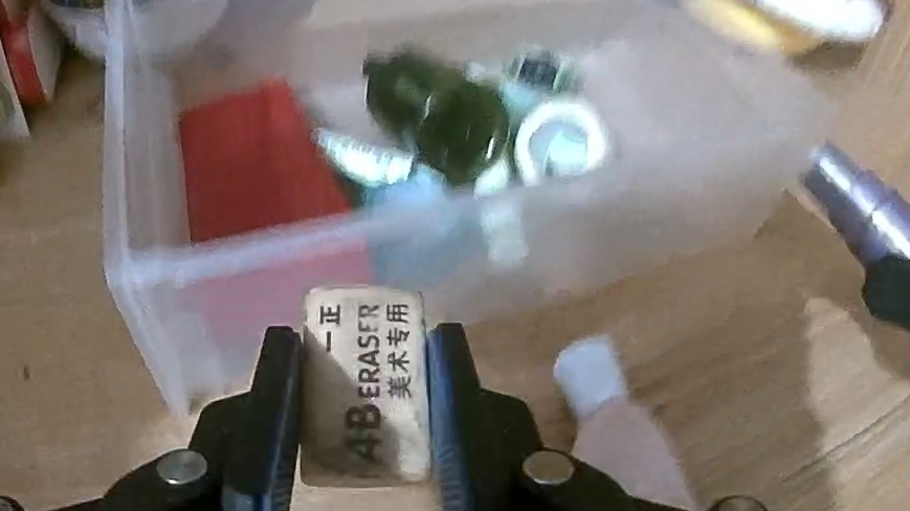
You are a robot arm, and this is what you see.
gripper aperture needed for the dark green bottle located at (458,124)?
[A] 2.4 centimetres
[B] 3.4 centimetres
Answer: B
I'd like to know which is nearer the camera: the small eraser-like block located at (364,336) or the dark green bottle located at (458,124).
[A] the dark green bottle
[B] the small eraser-like block
Answer: B
